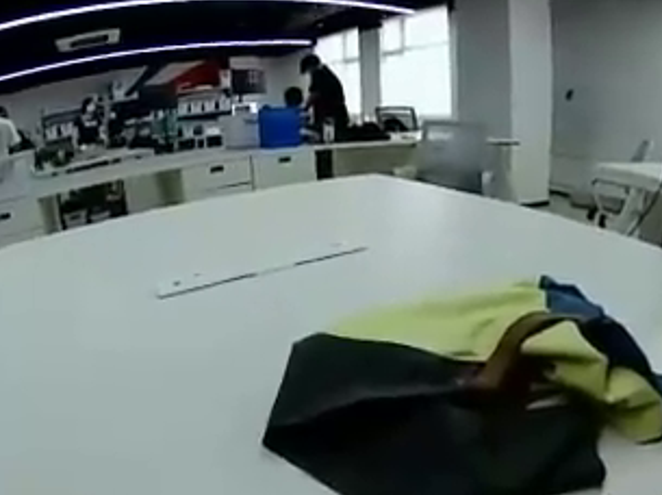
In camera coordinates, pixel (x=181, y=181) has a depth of 2.360 m.
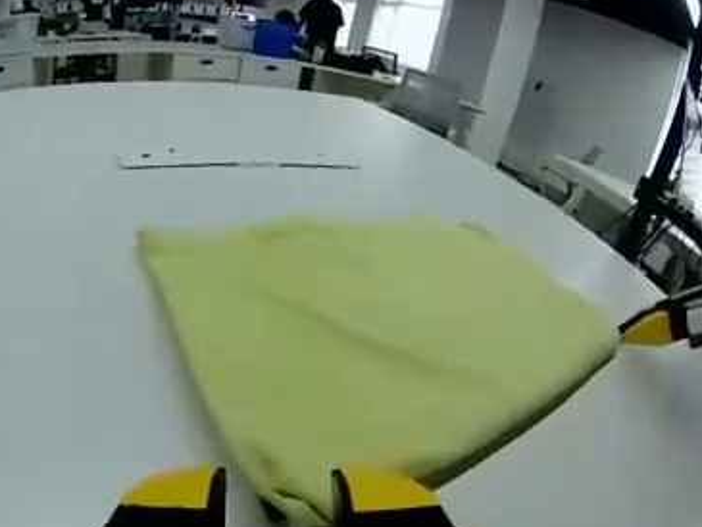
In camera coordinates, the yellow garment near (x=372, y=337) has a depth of 0.230 m.
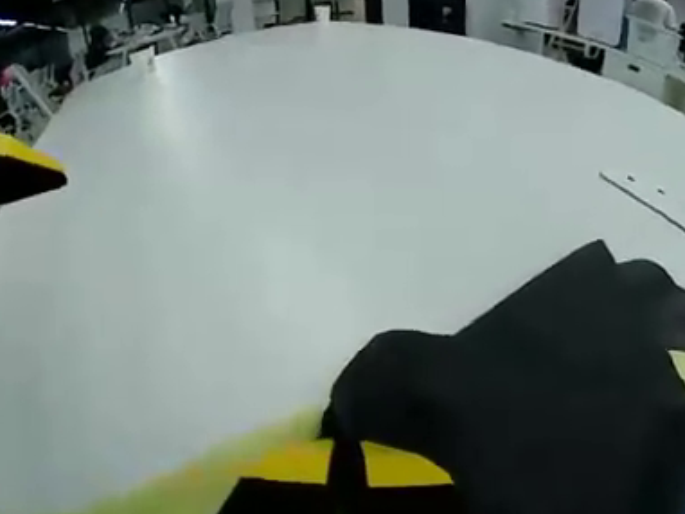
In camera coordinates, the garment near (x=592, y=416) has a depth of 0.124 m.
